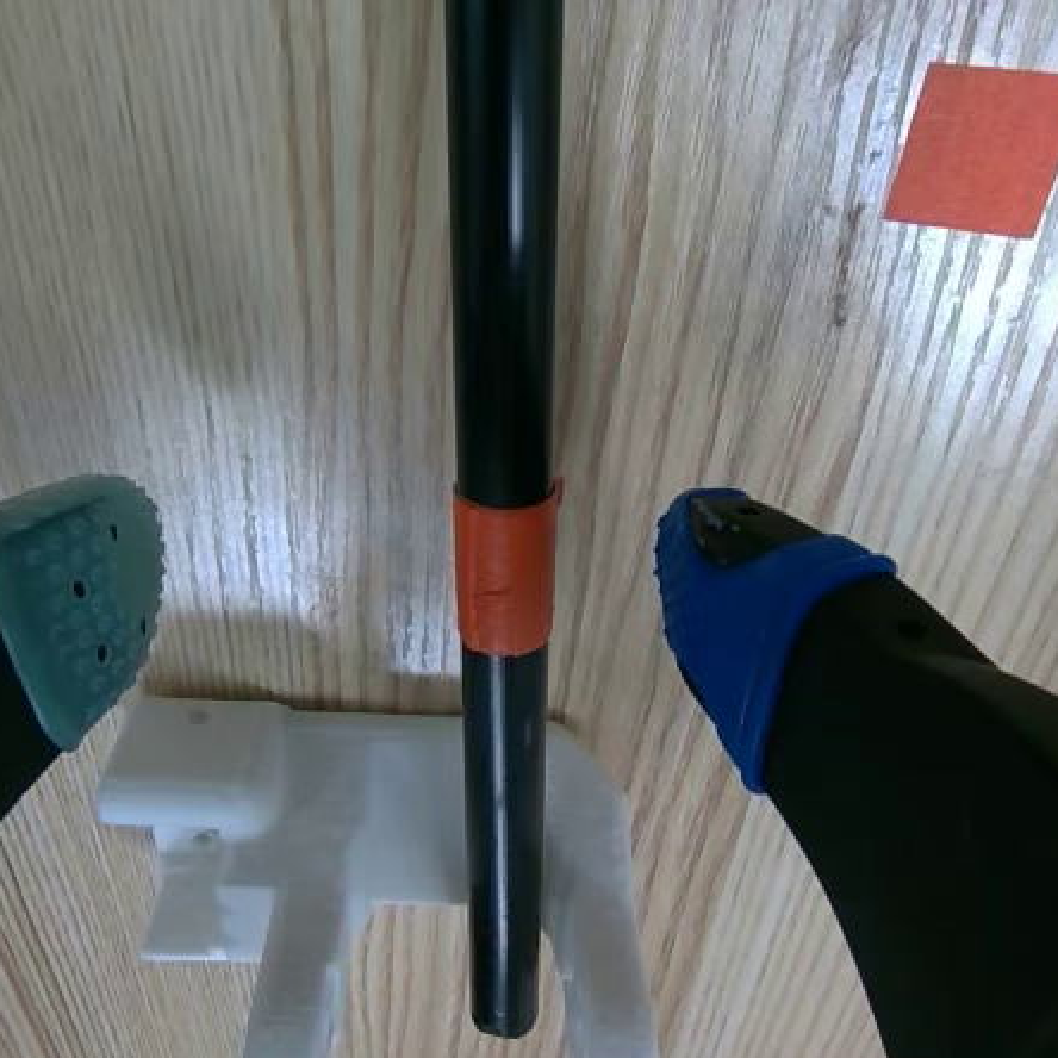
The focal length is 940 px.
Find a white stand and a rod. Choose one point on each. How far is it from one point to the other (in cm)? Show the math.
White stand: pixel (387, 880), depth ≈ 15.0 cm
Rod: pixel (503, 282), depth ≈ 9.7 cm
Difference in the image plane ≈ 8.6 cm
Depth difference = 15.0 − 9.7 = 5.3 cm
Total distance = √(difference in the image plane² + depth difference²) = √(8.6² + 5.3²) = 10.1 cm
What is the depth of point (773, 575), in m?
0.10
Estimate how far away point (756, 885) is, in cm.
19.4
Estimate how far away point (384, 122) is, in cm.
11.1
